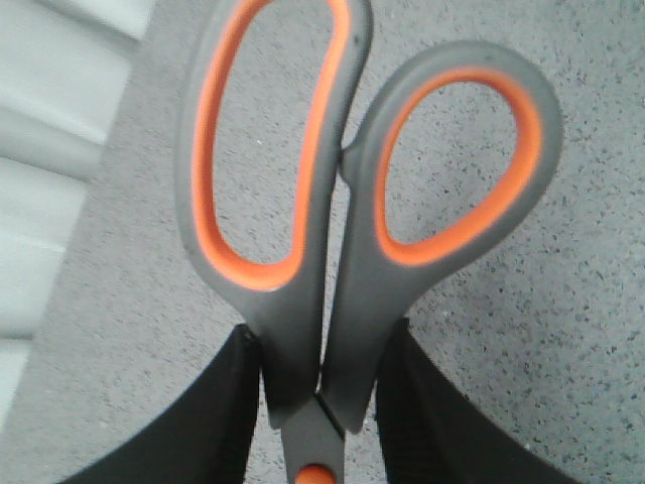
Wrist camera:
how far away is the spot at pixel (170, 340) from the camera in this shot Somewhere near 38.1 cm.
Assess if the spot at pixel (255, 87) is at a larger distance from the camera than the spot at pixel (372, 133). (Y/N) Y
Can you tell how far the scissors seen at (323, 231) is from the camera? 9.7 cm or so.
